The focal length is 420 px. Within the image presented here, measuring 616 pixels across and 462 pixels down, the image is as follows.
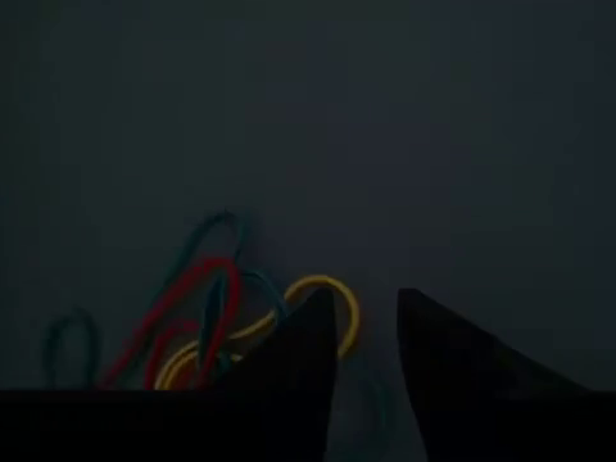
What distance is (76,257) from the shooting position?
18.1 cm

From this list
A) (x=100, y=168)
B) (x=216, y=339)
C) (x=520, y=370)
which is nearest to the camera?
(x=520, y=370)

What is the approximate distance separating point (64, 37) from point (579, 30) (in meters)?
0.227

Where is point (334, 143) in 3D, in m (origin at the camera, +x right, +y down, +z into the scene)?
(0.010, -0.032, 0.150)

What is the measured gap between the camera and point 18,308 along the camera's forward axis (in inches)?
7.30

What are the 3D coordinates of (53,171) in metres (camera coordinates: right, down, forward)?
(-0.117, -0.027, 0.197)

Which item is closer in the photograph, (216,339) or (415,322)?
(415,322)

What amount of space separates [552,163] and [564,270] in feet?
0.107

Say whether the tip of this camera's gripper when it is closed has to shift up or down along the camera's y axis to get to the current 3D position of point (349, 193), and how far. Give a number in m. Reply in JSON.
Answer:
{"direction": "up", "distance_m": 0.032}

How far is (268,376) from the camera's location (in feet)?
0.203

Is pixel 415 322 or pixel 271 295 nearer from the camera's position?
pixel 415 322

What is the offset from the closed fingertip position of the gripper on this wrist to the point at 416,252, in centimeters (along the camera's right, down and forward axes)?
(1.8, -1.3, 2.4)

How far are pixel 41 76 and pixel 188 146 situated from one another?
10.2 cm

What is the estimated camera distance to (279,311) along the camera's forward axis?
0.141 metres

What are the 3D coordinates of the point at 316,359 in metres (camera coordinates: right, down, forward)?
(0.001, 0.021, 0.069)

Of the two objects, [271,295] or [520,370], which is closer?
[520,370]

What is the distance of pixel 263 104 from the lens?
0.164m

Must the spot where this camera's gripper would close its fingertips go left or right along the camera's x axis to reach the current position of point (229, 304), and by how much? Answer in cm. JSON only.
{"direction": "left", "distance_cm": 4.2}

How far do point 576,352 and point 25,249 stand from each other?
218 millimetres

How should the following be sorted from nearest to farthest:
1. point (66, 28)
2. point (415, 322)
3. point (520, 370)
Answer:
point (520, 370) < point (415, 322) < point (66, 28)

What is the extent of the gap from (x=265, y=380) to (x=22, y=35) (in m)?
0.250

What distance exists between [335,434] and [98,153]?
15.3 centimetres

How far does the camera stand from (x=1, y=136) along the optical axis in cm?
21.4

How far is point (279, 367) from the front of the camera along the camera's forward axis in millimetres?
65

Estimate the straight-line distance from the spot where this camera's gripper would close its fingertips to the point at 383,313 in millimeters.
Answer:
25

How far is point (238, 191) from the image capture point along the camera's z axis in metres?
0.160

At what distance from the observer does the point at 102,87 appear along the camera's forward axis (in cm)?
19.7
